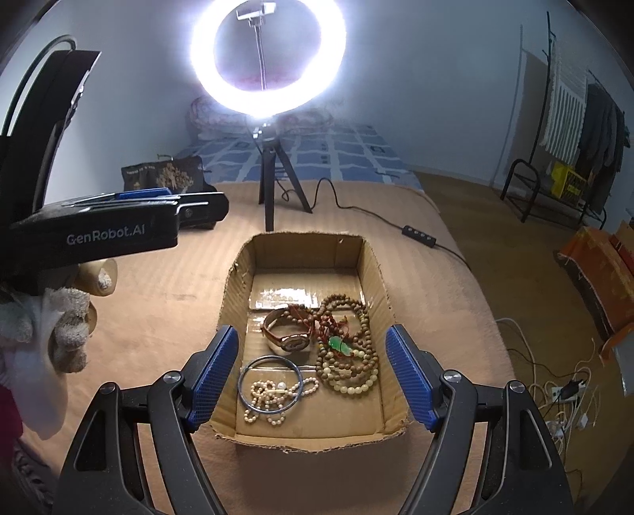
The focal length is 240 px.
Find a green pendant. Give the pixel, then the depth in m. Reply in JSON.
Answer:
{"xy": [340, 345], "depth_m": 0.265}

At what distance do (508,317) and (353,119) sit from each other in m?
1.436

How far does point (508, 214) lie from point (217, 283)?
1.789 metres

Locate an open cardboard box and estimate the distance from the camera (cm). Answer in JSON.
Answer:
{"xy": [369, 253], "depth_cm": 31.5}

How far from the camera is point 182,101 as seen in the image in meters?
0.879

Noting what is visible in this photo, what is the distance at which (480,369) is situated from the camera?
0.795 feet

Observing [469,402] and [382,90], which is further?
[382,90]

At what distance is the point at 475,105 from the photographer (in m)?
1.174

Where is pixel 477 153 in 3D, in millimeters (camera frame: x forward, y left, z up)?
(1433, -1291, 858)

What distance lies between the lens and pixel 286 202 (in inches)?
20.96

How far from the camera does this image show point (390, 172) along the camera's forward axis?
727mm

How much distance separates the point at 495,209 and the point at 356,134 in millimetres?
1074

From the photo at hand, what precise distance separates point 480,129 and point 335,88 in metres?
1.241

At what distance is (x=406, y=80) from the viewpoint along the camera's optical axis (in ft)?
3.810

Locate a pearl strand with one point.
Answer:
(274,396)

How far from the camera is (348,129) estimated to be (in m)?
1.204

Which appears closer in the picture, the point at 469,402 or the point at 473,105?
the point at 469,402

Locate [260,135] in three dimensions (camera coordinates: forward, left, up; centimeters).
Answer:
(38.1, 9.1, 22.5)

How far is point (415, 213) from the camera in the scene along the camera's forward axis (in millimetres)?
517

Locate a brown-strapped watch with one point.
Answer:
(287,335)

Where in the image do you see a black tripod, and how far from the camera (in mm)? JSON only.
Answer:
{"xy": [269, 184], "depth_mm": 411}

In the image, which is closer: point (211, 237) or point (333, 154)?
point (211, 237)
